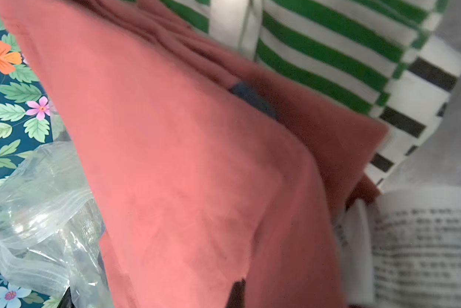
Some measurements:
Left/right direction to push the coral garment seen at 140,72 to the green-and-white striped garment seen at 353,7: right.
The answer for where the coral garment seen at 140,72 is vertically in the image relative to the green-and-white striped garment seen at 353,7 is down.
